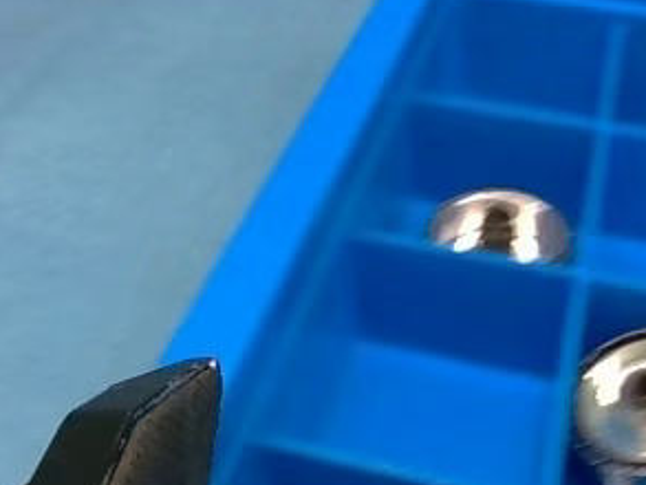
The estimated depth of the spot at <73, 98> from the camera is 38 centimeters.
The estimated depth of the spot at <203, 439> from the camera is 10 centimeters.
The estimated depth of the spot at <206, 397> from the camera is 10 centimeters.
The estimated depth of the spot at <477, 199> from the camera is 23 centimeters.
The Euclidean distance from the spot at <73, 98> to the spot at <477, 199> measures 21 centimeters.
